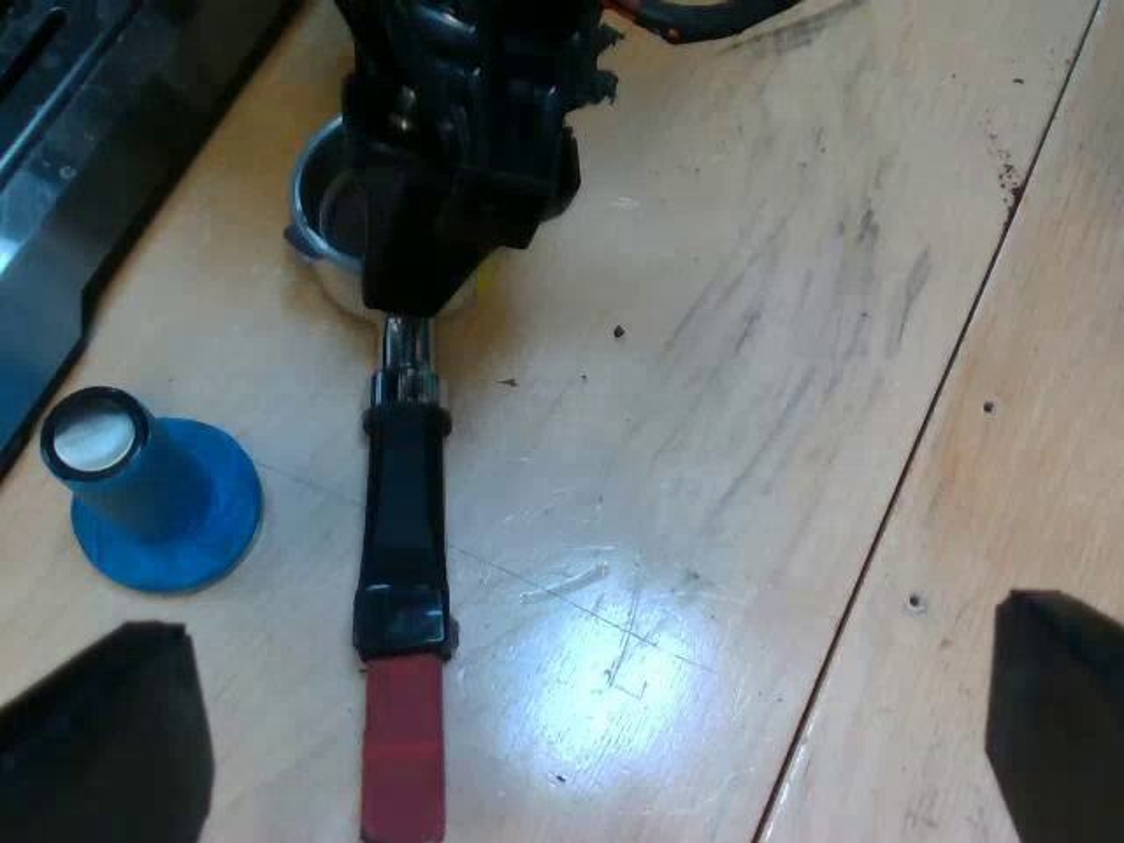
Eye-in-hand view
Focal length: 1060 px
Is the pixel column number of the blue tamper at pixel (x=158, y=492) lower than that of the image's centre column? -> Yes.
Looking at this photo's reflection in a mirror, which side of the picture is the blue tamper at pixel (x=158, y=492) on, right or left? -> Right.
